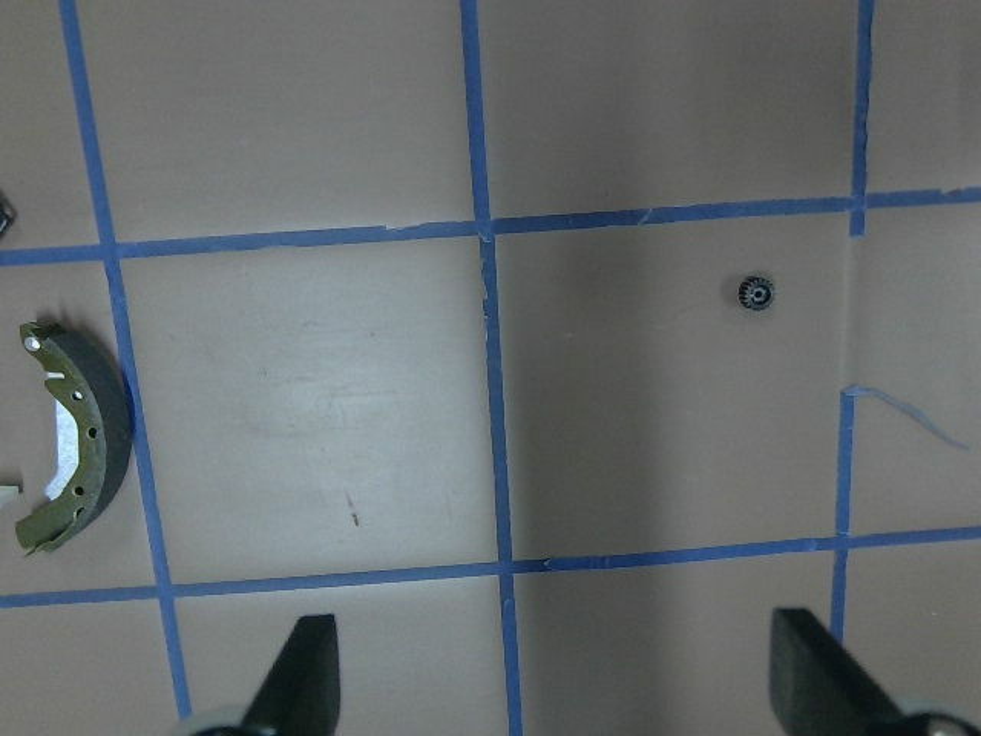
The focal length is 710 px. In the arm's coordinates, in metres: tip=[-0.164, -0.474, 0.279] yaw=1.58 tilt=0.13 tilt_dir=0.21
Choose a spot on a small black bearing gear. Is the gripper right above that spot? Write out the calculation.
Small black bearing gear: at (757, 292)
Spot straight below the gripper: (502, 357)
Error right in the picture ~ 0.154 m
Error up in the picture ~ 0.037 m
Picture right, in the arm's axes = (cos(yaw), sin(yaw)) = (cos(1.58), sin(1.58)) = (-0.009, 1.000)
Picture up, in the arm's axes = (-sin(yaw), cos(yaw)) = (-1.000, -0.009)
Move = error right * picture right + error up * picture up = 0.154 * (-0.009, 1.000) + 0.037 * (-1.000, -0.009) = (-0.038, 0.154) m
Target = tip + move = (-0.164, -0.474) + (-0.038, 0.154) = (-0.202, -0.320) m
Distance to move = sqrt((-0.038)**2 + 0.154**2) = 0.159 m
Lined up (within 0.02 m)? 0.159 >= 0.02, so no
